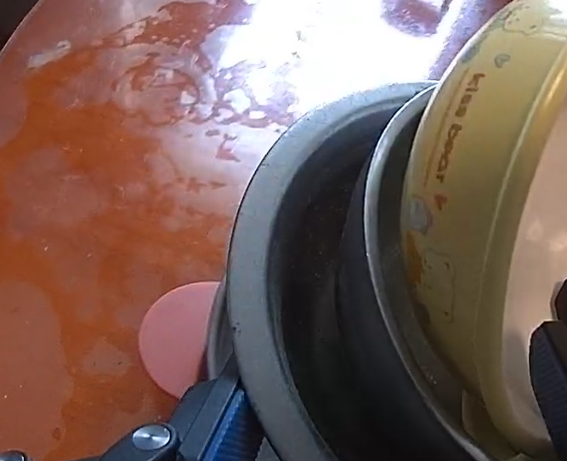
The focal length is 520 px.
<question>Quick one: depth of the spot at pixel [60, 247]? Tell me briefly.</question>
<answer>From where the picture was taken, the spot at pixel [60, 247] is about 226 millimetres away.</answer>
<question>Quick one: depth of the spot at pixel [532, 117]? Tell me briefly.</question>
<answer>From where the picture was taken, the spot at pixel [532, 117] is about 71 millimetres away.</answer>
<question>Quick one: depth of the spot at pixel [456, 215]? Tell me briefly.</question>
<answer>From where the picture was taken, the spot at pixel [456, 215] is about 83 millimetres away.</answer>
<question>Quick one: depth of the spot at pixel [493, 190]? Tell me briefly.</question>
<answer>From where the picture was taken, the spot at pixel [493, 190] is about 76 millimetres away.</answer>
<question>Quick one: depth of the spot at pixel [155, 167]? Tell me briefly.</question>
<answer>From where the picture was taken, the spot at pixel [155, 167] is about 262 millimetres away.</answer>
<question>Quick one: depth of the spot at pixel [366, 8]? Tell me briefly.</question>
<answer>From where the picture was taken, the spot at pixel [366, 8] is about 399 millimetres away.</answer>
